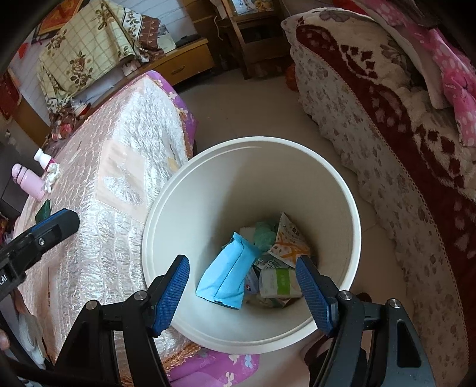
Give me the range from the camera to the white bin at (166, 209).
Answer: It's 0.256 metres away.
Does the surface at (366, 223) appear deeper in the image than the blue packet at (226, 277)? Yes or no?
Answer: yes
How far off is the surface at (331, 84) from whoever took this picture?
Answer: I'd estimate 0.363 metres.
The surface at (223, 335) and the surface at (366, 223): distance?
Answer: They're about 0.524 metres apart.
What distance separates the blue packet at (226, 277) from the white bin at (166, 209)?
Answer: Around 0.140 metres, point to point.
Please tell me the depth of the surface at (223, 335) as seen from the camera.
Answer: It's about 0.165 metres away.
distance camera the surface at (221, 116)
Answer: I'd say 0.931 metres.
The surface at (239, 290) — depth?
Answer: Looks like 0.287 metres.
